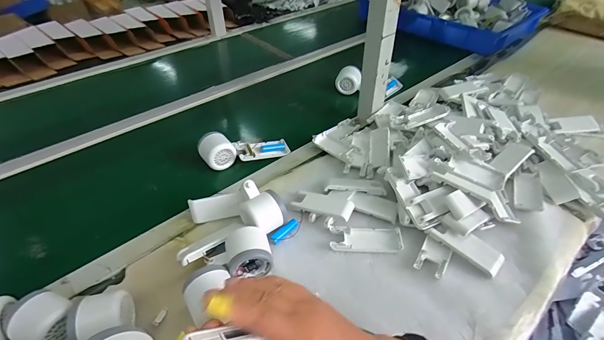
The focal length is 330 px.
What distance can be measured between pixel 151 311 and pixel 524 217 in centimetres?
55.2

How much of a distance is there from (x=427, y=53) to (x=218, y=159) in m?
0.802

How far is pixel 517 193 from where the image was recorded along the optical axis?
53.8 cm

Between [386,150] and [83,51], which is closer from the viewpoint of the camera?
[386,150]

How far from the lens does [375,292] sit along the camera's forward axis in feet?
1.439

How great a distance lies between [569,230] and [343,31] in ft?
3.672

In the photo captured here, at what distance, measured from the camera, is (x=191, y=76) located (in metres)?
1.067

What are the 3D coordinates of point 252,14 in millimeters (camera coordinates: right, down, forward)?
(-175, -548, 1157)

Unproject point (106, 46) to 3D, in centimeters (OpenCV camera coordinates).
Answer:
(-57.2, -36.1, 95.8)

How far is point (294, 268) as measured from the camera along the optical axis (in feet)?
1.512

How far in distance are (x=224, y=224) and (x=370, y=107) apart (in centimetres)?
39.3

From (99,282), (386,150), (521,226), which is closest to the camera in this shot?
(99,282)

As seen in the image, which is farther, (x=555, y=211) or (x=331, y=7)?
(x=331, y=7)

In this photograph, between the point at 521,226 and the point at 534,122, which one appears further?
the point at 534,122

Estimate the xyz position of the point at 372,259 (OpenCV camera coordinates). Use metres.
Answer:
(0.100, 0.129, 0.470)

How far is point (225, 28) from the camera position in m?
1.056

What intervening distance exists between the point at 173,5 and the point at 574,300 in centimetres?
129.0

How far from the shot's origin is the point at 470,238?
467 mm

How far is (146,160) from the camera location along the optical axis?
0.628 m

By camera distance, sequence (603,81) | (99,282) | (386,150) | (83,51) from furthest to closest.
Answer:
(83,51) → (603,81) → (386,150) → (99,282)

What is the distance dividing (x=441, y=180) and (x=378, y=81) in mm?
254

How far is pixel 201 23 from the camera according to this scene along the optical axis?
1076mm

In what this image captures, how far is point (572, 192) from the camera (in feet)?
1.766
